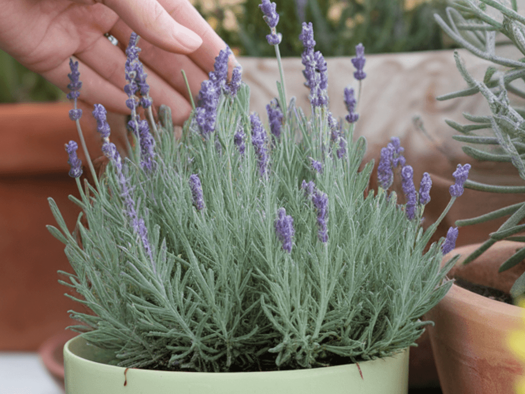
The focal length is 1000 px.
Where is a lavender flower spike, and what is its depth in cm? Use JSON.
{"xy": [308, 55], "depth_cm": 56.4}
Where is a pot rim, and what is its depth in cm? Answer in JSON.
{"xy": [172, 372], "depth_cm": 53.0}
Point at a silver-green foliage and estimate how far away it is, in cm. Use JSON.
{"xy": [243, 254], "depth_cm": 54.4}
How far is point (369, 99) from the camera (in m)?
0.711
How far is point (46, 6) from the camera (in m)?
0.703
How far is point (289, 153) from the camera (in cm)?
58.7
